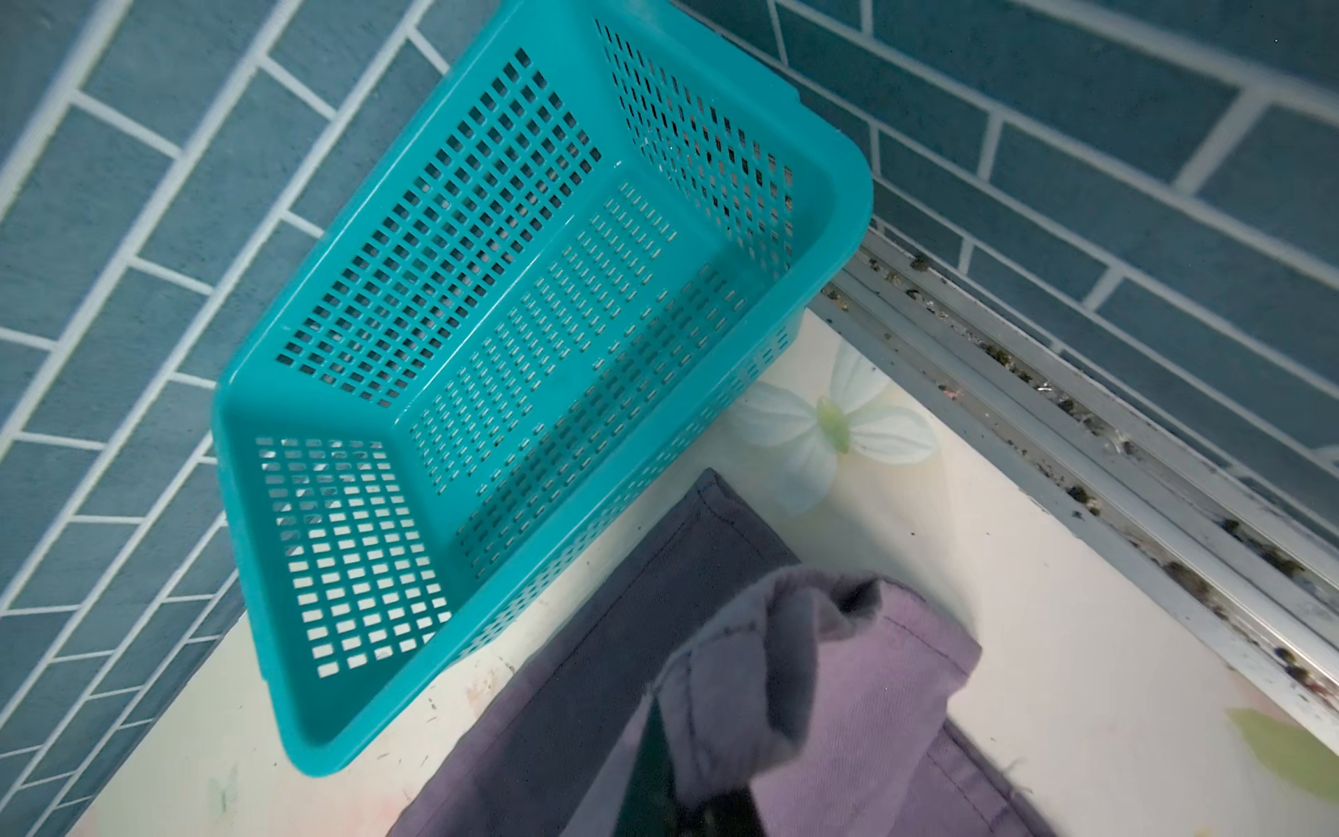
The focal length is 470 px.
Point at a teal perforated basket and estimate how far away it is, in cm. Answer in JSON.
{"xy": [588, 242], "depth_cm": 34.9}
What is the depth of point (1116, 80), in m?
0.13
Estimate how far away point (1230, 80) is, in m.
0.12
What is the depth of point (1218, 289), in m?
0.16
